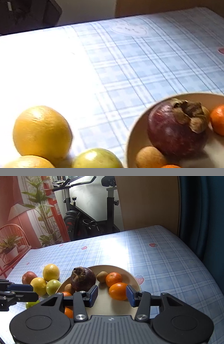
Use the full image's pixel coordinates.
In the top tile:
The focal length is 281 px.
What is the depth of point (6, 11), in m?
0.910
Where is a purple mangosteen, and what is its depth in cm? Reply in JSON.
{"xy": [176, 129], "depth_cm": 25.4}
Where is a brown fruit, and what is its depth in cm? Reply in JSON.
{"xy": [151, 161], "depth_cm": 25.3}
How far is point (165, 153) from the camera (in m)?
0.266
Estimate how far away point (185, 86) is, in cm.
38.7
